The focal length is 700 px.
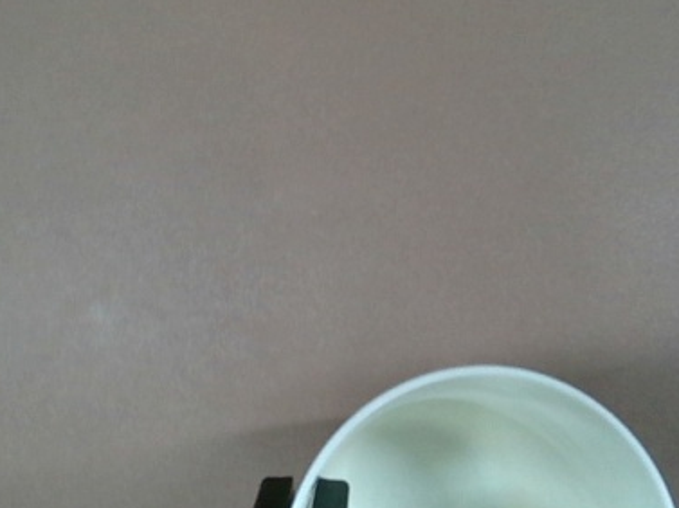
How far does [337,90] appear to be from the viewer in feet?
0.746

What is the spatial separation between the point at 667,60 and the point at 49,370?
0.220 m

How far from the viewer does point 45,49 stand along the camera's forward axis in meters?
0.234

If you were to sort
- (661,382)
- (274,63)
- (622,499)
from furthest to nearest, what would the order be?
1. (274,63)
2. (661,382)
3. (622,499)

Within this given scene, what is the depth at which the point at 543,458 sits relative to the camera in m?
0.190

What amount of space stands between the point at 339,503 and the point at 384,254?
0.091 meters

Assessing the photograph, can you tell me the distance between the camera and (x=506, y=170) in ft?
0.725

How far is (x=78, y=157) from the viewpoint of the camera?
22.8 centimetres

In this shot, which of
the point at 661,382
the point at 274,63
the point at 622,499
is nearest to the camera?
the point at 622,499

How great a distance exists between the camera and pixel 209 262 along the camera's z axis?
22.1 centimetres

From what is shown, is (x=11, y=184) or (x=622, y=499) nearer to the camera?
(x=622, y=499)

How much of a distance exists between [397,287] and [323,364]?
0.033m

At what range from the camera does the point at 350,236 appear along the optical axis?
0.220 m

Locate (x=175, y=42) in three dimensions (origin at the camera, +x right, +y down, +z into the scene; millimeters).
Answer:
(-54, -69, 232)

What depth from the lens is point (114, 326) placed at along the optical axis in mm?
220

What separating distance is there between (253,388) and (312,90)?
97mm

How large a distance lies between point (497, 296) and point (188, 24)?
0.134 m

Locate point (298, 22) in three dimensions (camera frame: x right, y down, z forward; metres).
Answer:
(-0.014, -0.076, 0.231)

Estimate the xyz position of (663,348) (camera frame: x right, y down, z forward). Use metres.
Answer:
(0.099, 0.029, 0.211)

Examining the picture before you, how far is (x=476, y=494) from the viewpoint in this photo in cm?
20.6

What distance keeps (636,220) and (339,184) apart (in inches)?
3.68

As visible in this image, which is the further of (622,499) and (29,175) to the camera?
(29,175)
